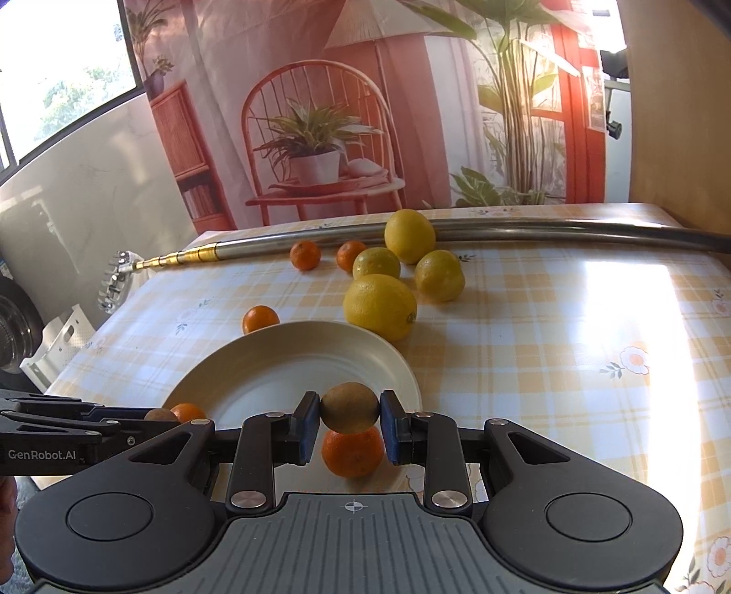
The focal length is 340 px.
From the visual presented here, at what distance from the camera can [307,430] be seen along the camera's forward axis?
0.342ft

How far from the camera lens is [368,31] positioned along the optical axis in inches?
21.29

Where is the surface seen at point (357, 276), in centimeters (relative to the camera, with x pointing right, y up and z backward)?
(0.5, 4.3, -33.5)

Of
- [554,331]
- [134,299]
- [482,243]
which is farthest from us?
[134,299]

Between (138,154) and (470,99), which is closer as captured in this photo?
(470,99)

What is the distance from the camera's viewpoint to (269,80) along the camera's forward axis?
0.672 metres

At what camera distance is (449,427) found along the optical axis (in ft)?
0.292

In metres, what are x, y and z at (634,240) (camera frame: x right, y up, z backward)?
(0.341, 0.097, -0.300)

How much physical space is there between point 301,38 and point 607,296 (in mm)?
788

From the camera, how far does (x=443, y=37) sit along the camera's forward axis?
0.508 meters

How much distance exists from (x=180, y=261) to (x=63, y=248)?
1022 mm

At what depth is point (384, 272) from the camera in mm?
325

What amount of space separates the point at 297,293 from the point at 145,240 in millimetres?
1159

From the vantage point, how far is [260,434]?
0.279 ft

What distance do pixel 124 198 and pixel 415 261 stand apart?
1260 millimetres

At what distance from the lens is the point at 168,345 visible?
1.176 feet

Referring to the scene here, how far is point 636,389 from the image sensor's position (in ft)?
0.586

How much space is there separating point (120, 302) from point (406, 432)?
747 millimetres

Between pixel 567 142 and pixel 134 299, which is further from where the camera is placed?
pixel 567 142

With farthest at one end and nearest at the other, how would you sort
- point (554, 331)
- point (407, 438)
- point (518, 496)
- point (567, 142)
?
point (567, 142) → point (554, 331) → point (407, 438) → point (518, 496)

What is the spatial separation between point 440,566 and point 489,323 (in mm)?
257

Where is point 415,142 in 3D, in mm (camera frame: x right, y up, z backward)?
(144, 406, -699)

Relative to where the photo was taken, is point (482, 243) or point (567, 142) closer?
point (482, 243)
